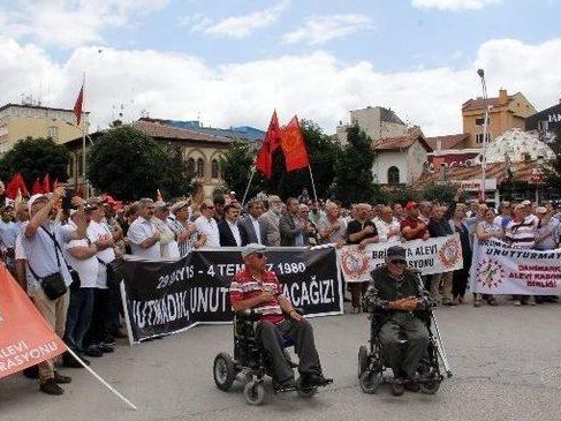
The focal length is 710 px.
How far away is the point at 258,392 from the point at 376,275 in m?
1.65

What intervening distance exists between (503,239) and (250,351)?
26.9ft

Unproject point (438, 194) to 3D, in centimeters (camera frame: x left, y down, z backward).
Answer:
(-1213, -124, -5571)

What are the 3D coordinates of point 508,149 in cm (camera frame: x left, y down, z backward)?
(-2390, -640, -7631)

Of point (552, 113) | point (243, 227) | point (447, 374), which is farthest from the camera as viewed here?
point (552, 113)

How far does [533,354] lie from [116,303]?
16.7ft

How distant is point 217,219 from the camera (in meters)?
11.8

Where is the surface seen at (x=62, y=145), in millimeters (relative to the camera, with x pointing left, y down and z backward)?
(22416, -6649, -72654)

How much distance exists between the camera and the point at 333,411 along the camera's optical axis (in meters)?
5.98

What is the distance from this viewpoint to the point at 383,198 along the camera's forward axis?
53729mm

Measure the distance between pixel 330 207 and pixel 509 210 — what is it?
425 centimetres

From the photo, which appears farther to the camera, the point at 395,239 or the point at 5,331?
the point at 395,239

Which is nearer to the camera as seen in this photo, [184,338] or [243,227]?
[184,338]

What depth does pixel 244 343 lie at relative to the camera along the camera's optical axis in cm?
647

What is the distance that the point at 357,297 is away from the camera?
11.9 metres

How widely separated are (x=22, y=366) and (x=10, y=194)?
17840mm

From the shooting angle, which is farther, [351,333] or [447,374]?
[351,333]

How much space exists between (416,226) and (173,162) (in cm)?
4471

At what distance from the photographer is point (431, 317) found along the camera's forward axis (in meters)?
6.92

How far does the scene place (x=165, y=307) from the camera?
31.4 ft

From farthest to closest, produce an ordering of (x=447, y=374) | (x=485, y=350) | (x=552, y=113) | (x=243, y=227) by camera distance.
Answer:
1. (x=552, y=113)
2. (x=243, y=227)
3. (x=485, y=350)
4. (x=447, y=374)

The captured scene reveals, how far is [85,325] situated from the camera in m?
7.93

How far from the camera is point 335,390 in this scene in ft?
21.9
